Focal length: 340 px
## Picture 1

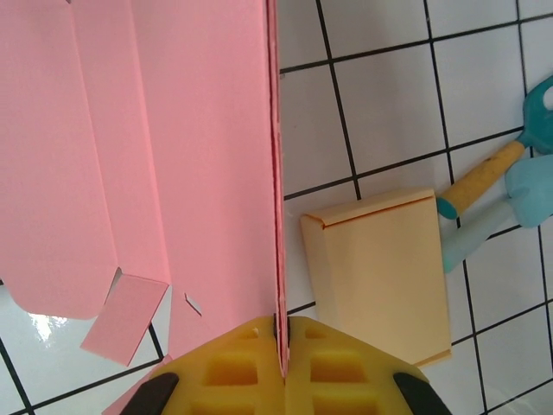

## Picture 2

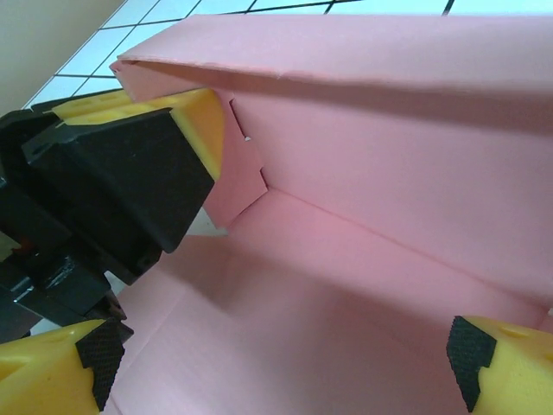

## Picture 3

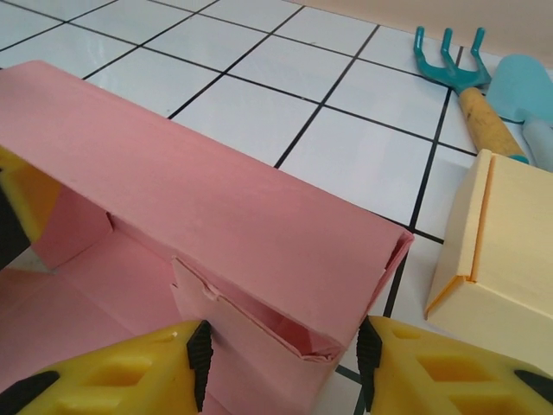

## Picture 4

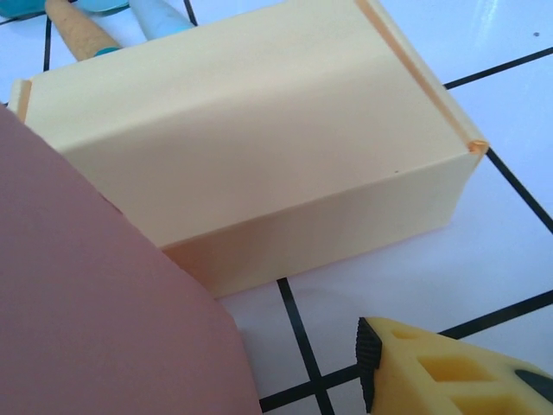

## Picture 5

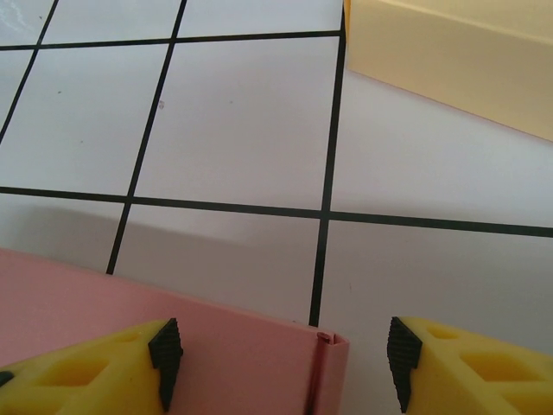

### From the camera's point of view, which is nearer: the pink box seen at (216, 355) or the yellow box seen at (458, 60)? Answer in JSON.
{"value": "pink box"}

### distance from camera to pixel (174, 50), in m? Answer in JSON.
{"value_m": 0.199}

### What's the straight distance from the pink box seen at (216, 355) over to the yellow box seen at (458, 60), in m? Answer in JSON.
{"value_m": 0.136}

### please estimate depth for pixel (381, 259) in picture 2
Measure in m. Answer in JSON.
{"value_m": 0.161}

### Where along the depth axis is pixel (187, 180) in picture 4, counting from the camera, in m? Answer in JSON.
{"value_m": 0.104}

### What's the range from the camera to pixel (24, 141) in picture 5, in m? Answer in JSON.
{"value_m": 0.201}

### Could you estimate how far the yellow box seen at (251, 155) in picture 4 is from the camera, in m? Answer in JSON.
{"value_m": 0.105}

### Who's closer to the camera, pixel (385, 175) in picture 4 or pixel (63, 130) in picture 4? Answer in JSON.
{"value": "pixel (385, 175) in picture 4"}

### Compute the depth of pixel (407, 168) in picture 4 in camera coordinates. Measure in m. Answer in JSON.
{"value_m": 0.095}

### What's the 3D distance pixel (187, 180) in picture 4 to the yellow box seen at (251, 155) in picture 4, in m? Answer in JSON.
{"value_m": 0.021}

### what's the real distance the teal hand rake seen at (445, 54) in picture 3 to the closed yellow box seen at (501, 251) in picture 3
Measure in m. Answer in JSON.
{"value_m": 0.285}

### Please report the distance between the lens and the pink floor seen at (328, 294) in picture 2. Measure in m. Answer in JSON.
{"value_m": 0.163}

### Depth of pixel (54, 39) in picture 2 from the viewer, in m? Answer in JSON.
{"value_m": 0.525}

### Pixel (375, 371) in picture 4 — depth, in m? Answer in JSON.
{"value_m": 0.082}

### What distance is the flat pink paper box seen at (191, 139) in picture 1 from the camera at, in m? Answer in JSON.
{"value_m": 0.146}

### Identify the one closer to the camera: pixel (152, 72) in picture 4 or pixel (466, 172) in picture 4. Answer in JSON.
{"value": "pixel (466, 172) in picture 4"}

